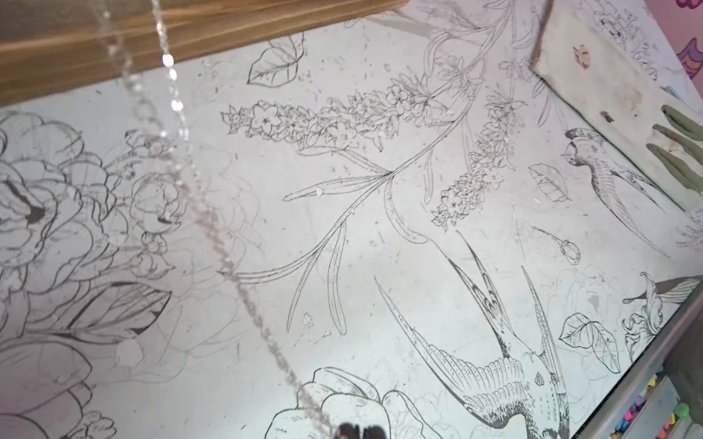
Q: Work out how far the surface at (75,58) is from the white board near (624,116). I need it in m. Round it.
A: Looks like 0.49m.
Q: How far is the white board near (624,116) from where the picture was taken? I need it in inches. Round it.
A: Roughly 17in.
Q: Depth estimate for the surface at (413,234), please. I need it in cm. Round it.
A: Around 28cm.
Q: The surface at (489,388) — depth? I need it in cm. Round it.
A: Its depth is about 27cm.
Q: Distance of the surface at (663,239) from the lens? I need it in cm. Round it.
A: That's 40cm.
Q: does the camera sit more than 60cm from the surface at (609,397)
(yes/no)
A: no
